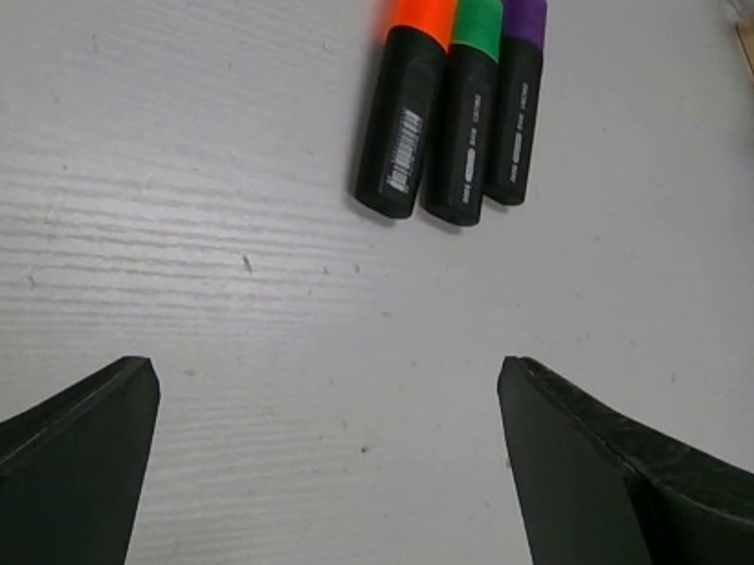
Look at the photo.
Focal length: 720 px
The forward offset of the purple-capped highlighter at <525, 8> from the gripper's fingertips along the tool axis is 22.1 cm.
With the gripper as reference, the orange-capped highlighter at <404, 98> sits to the right.
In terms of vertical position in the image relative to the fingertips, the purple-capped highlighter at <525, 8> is further up.
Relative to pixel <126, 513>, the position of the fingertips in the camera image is higher.
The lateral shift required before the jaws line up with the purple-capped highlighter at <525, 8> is 8.4 cm right.
